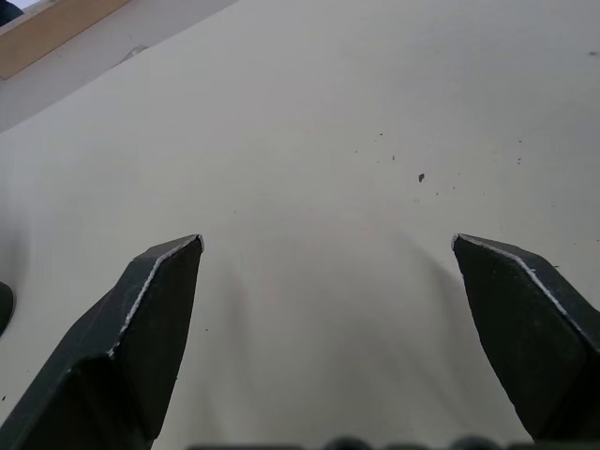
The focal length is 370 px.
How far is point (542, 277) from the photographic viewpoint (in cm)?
7.0

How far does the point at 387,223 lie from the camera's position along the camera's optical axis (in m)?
0.142

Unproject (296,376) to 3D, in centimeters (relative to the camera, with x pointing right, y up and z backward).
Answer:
(-0.1, -4.7, -11.4)

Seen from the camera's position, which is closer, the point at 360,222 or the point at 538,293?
the point at 538,293

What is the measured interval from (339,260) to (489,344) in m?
0.063

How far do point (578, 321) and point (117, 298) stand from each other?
79mm

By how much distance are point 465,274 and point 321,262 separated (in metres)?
0.056

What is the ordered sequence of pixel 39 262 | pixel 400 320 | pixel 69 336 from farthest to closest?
pixel 39 262 > pixel 400 320 > pixel 69 336

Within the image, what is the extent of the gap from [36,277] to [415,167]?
7.62 inches

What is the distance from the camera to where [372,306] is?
0.123 meters

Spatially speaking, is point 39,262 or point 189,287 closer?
point 189,287

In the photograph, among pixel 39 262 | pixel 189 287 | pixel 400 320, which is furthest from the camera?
pixel 39 262

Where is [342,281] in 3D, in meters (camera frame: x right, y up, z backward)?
(0.015, -0.021, -0.132)

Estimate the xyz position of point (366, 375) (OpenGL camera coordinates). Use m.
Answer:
(0.019, -0.045, -0.109)

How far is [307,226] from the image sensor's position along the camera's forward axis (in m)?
0.152

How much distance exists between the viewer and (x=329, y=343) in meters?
0.119

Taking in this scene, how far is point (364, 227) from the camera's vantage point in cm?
14.5

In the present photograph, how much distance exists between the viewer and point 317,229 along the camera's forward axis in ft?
0.492

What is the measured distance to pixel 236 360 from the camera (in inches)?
4.71

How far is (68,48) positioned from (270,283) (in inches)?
16.85

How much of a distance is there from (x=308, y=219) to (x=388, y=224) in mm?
33

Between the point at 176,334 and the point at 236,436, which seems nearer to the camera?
the point at 176,334

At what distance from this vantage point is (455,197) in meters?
0.141
